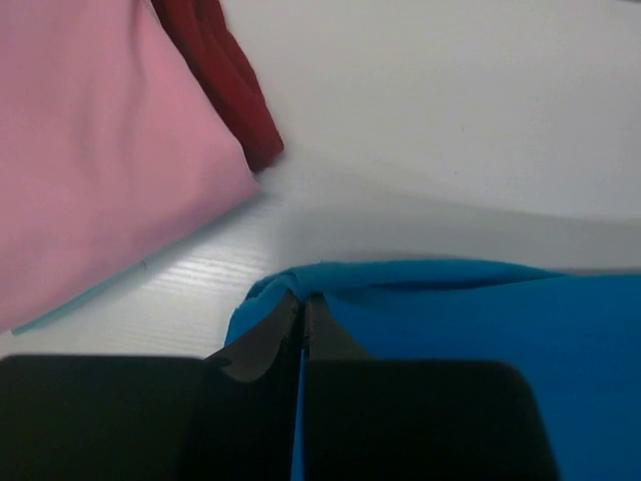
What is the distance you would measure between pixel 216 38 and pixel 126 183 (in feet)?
0.462

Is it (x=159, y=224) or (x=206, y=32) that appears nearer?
(x=159, y=224)

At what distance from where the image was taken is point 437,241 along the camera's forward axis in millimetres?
326

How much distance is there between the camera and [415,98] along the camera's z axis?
13.04 inches

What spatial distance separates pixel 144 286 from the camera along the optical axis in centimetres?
30.4

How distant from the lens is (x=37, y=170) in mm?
218

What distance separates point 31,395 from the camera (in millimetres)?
32

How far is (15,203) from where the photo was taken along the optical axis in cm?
21.7

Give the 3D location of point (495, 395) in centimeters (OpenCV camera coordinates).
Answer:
(1.4, 1.2, 3.2)

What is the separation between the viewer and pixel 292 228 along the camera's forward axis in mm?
317

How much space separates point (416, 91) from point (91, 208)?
26.2 cm

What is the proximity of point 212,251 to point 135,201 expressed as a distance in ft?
0.285

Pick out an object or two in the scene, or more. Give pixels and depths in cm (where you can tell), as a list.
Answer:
- red shirt (225, 75): 27.4 cm
- blue cloth (471, 321)

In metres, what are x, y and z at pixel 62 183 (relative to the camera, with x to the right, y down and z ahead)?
(-0.146, -0.034, 0.221)

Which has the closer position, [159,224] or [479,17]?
[159,224]

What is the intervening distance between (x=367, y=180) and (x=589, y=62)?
0.760 feet

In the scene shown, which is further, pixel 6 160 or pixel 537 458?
pixel 6 160

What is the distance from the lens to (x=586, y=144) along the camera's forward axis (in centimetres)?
34.3
